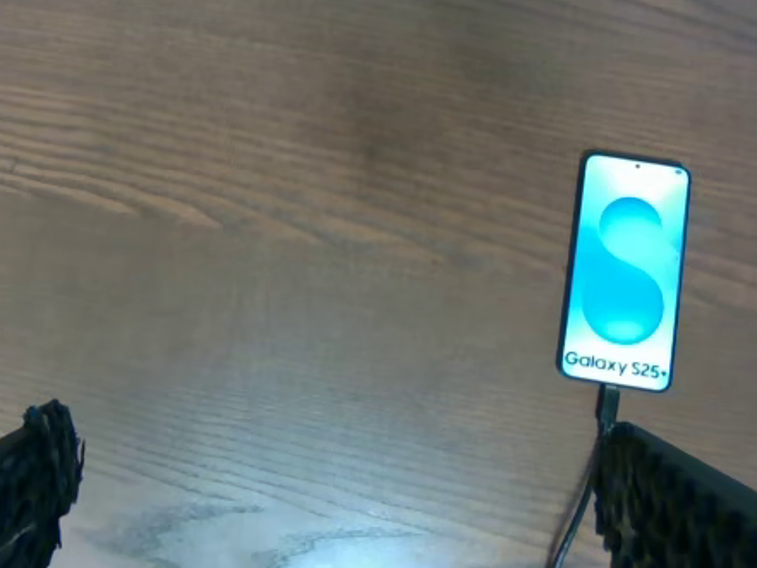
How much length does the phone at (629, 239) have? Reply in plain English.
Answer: At full length, the phone at (629, 239) measures close to 0.157 m.
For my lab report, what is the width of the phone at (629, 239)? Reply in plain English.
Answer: The true width of the phone at (629, 239) is 0.075 m.
